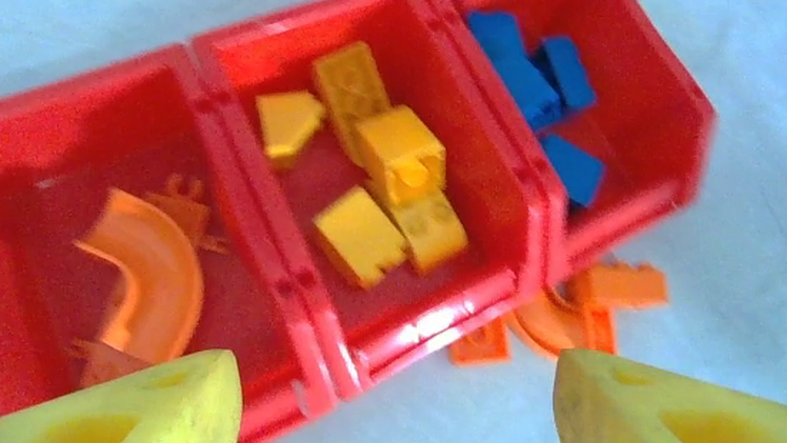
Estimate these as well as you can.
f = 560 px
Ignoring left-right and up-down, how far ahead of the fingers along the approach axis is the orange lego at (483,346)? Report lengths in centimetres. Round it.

Still 16cm.

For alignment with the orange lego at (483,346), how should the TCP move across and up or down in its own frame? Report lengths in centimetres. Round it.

Shift 5cm right and 15cm down.

